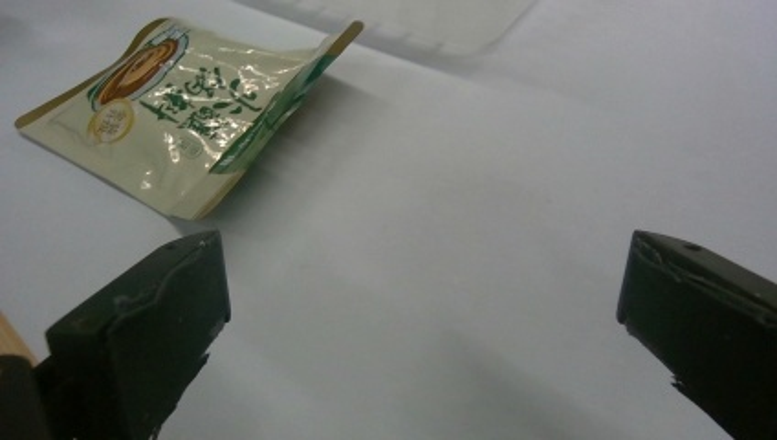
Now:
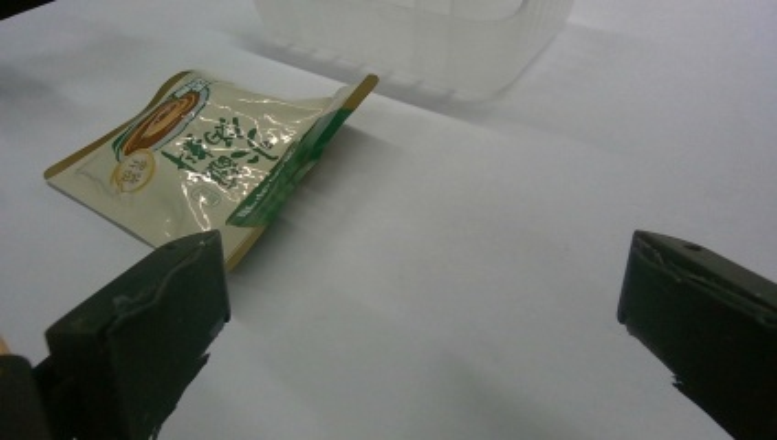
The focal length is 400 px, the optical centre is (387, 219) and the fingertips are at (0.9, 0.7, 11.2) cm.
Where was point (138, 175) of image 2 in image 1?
[116, 125]
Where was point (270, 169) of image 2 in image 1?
[253, 119]
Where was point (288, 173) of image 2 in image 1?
[269, 123]
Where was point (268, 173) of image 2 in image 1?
[251, 123]
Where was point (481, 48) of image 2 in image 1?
out of view
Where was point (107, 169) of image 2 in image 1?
[83, 119]
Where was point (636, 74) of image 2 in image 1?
[628, 30]
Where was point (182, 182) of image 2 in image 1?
[162, 133]
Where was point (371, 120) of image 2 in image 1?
[354, 71]
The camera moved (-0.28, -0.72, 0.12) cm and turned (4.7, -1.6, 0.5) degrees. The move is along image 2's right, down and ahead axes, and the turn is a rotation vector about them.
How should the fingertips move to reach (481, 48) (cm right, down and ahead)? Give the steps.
In image 1: out of view, so can't triangulate
Depth ≈ 21.5 cm
Right of the camera = (x − centre x) × depth / focal length = (481 − 387) × 21.5 / 400 = 5.1 cm
Down from the camera = (y − centre y) × depth / focal length = (48 − 219) × 21.5 / 400 = -9.2 cm
From the fingertips = (right, down, depth) − fingertips = (5.1, -9.2, 21.5) − (0.9, 0.7, 11.2) = (4.2, -9.9, 10.3) cm
Would the fingertips close on that exact spot? no
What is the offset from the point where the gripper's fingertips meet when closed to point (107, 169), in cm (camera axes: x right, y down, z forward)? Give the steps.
In image 1: (83, 119)
Lens distortion: small
With the camera's turn undone = (83, 119) rotated by (-4.7, 1.6, -0.5) degrees = (104, 157)
Disparity in y = 157 − 169 = -12 px
Pixels from centre = 157 − 219 = -62 px
Depth = (focal length × move down − pixels from centre × move ahead) / disparity = (400 × (-0.72) − (-62) × 0.12) / (-12) = (-288 − (-7.44)) / (-12) = -280.56 / (-12) = 23.4 cm
Right of the camera ≈ -16.6 cm
Down from the camera ≈ -3.0 cm
From the fingertips = (right, down, depth) − fingertips = (-16.6, -3.0, 23.4) − (0.9, 0.7, 11.2) = (-17.5, -3.7, 12.2) cm
Would the fingertips close on that exact spot? no
